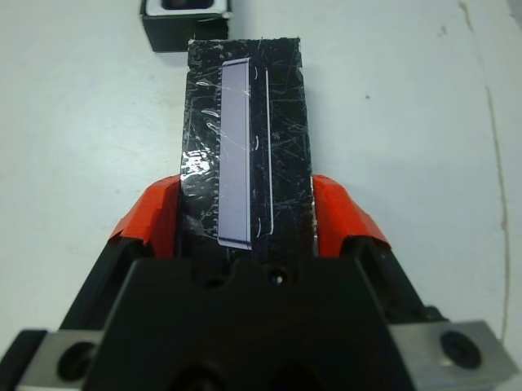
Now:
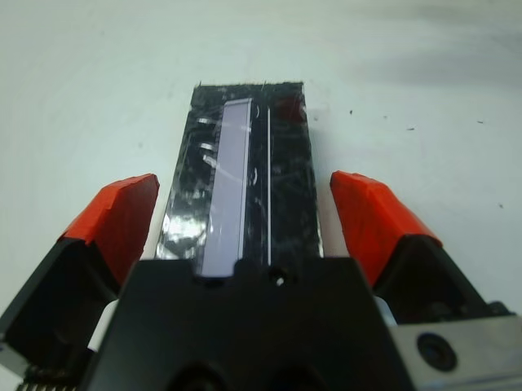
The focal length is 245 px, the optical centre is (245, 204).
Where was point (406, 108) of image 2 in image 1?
out of view
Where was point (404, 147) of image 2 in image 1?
out of view
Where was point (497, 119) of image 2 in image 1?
out of view
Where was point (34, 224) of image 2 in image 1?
[41, 40]
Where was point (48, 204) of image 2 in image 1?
[48, 27]
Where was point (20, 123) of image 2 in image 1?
out of view
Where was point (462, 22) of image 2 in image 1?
out of view
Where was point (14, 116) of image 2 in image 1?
out of view
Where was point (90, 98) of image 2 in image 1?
out of view
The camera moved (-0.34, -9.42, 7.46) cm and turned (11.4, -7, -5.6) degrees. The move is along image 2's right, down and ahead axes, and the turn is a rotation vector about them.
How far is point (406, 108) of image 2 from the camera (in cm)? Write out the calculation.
Match in image 1: out of view, so can't triangulate
Estimated depth ≈ 12.1 cm
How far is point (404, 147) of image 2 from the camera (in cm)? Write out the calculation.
Match in image 1: out of view, so can't triangulate
Estimated depth ≈ 11.1 cm
